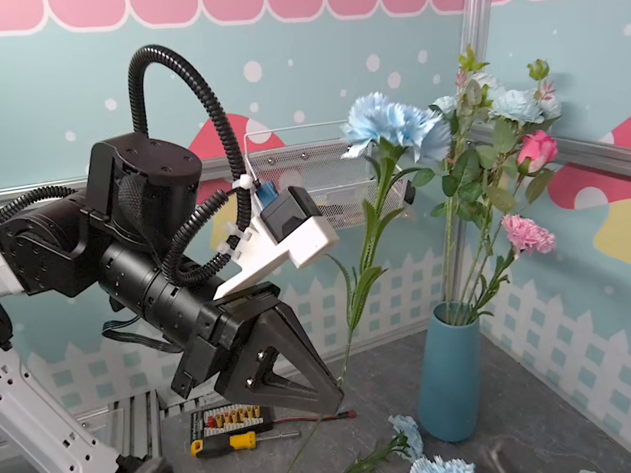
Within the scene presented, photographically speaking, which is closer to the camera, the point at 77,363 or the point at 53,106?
the point at 53,106

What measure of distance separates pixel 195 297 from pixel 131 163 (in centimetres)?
9.4

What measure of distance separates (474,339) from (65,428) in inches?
21.93

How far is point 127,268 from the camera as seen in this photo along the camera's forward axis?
0.30 metres

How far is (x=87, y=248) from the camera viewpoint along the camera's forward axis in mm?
308

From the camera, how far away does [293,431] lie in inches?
27.97

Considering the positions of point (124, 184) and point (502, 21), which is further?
point (502, 21)

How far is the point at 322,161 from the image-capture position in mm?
771

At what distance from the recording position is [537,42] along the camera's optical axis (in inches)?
28.75

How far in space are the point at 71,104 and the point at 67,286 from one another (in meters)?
0.40

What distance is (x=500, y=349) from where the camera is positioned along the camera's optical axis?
0.87 metres

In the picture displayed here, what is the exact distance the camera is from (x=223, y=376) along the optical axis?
280 millimetres

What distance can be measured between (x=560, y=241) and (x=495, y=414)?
321 millimetres

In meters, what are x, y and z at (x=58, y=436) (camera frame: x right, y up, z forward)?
(-0.295, -0.215, 0.456)

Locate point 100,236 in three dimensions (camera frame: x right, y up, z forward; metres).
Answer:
(-0.165, 0.000, 0.312)

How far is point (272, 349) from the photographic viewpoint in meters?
0.28

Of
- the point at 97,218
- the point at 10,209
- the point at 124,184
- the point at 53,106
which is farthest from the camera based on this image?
the point at 53,106

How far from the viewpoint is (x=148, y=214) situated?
0.921 feet

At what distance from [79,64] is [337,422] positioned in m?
0.68

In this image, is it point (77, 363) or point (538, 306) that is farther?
point (538, 306)

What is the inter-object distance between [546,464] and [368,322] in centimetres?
45.5

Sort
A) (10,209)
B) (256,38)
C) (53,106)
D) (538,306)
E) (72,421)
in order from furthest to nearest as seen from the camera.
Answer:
(538,306) > (256,38) > (53,106) > (72,421) > (10,209)

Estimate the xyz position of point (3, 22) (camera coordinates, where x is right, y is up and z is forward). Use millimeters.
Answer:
(-415, 265, 556)
